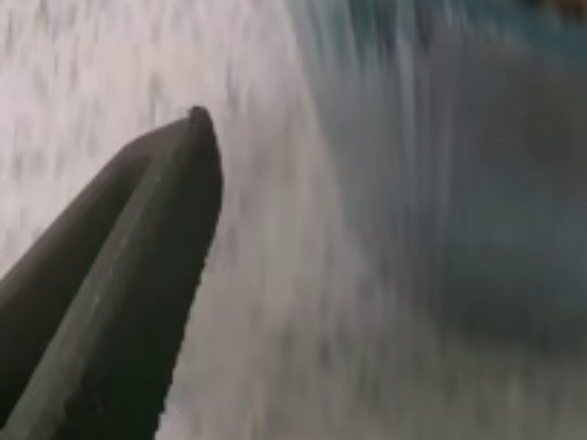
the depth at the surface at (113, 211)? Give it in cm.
10.7 centimeters
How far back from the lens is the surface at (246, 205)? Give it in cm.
17.8 centimeters
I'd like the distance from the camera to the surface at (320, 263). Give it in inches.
6.8 inches
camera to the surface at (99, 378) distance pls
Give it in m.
0.091 meters
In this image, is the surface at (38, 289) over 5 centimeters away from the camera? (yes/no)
yes
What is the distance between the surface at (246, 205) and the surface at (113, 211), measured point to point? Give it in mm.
71 millimeters
